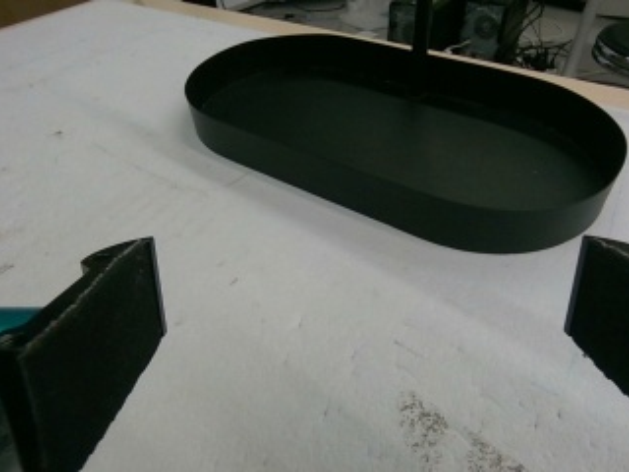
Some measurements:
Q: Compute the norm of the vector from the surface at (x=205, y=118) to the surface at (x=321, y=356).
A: 0.178 m
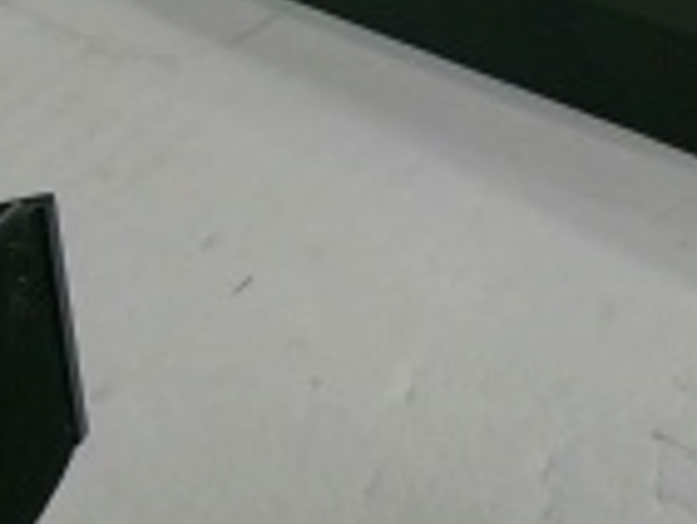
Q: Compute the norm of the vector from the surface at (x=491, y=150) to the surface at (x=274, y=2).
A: 0.082 m
